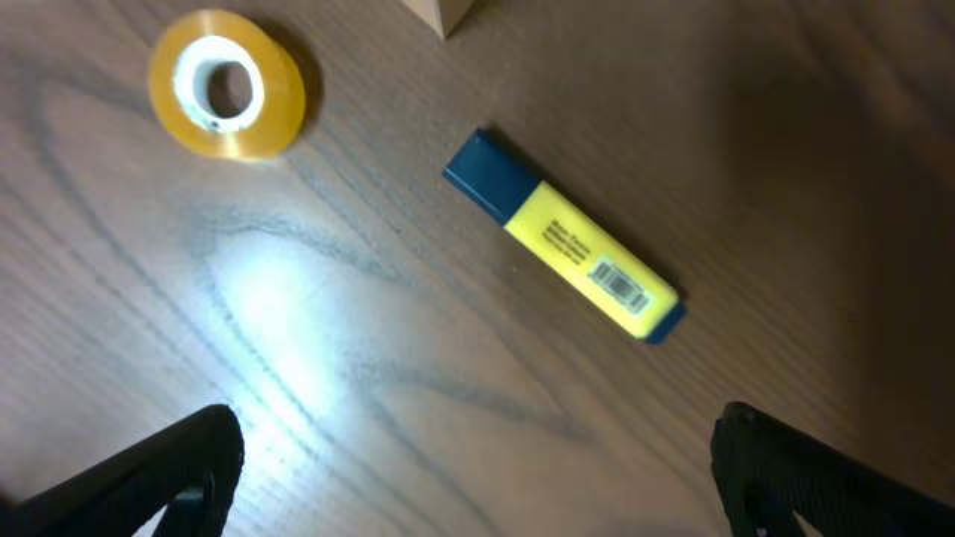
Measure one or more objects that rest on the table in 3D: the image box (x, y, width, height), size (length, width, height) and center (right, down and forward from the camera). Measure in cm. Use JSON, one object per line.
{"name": "yellow tape roll", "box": [149, 10, 157, 150], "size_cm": [5.7, 5.4, 1.7], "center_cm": [-9.9, -7.2, 19.4]}

